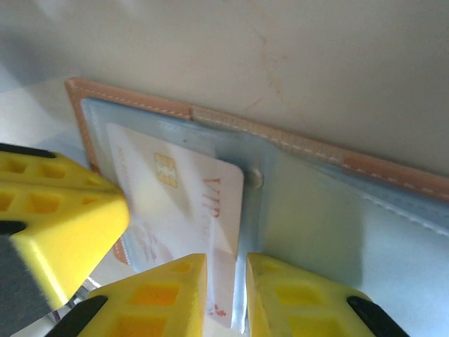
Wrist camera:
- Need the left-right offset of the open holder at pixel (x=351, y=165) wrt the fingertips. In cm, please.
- 3 cm right.
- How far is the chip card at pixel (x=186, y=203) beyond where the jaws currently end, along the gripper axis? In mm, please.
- Approx. 10 mm.
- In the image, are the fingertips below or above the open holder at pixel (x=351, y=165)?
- Below.
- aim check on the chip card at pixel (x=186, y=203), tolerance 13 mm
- Nope.
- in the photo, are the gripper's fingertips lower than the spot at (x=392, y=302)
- Nope.
